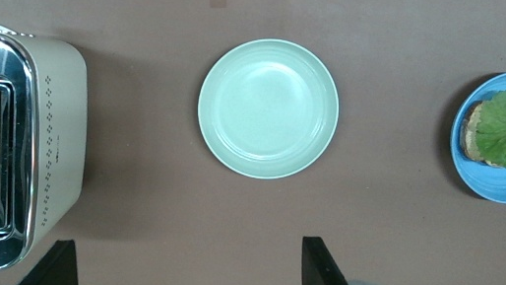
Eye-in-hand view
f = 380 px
Would the horizontal pixel coordinate of the centre be smaller than that of the toaster @ (14,88)?
no
Starting from the centre of the picture, which direction leads toward the toaster @ (14,88), right or left?
left
